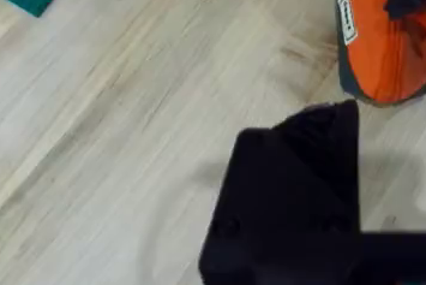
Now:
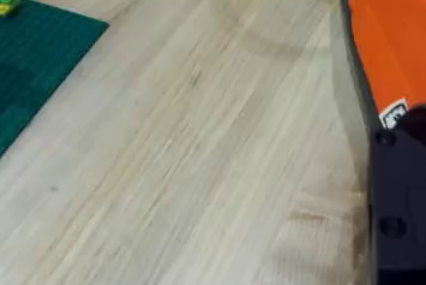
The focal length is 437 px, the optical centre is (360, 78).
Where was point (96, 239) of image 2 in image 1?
[149, 38]
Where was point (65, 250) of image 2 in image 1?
[128, 41]
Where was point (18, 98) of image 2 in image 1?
out of view
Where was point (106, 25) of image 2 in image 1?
out of view
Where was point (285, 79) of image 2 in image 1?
out of view
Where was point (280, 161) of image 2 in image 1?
[278, 11]
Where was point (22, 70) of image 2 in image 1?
out of view
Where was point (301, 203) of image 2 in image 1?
[289, 43]
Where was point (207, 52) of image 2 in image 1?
out of view
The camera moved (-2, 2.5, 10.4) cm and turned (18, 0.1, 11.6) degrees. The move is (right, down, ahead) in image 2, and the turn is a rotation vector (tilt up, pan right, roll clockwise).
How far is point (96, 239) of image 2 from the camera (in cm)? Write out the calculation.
Same point in image 1: (149, 38)
Lens distortion: small
Corrected for the turn = (149, 38) rotated by (-18, -0.1, -11.6) degrees = (151, 222)
Shift in x = 151 - 96 = 55 px
Pixels from centre = 151 - 360 = -209 px
Depth = (focal length * move right - pixels from centre * move ahead) / shift = (437 * (-2) - (-209) * 10.4) / 55 = (-874 - (-2173.6)) / 55 = 1299.6 / 55 = 23.6 cm
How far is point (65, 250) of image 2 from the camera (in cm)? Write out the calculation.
Same point in image 1: (128, 41)
Lens distortion: small
Corrected for the turn = (128, 41) rotated by (-18, -0.1, -11.6) degrees = (129, 230)
Shift in x = 129 - 65 = 64 px
Pixels from centre = 129 - 360 = -231 px
Depth = (focal length * move right - pixels from centre * move ahead) / shift = (437 * (-2) - (-231) * 10.4) / 64 = (-874 - (-2402.4)) / 64 = 1528.4 / 64 = 23.9 cm
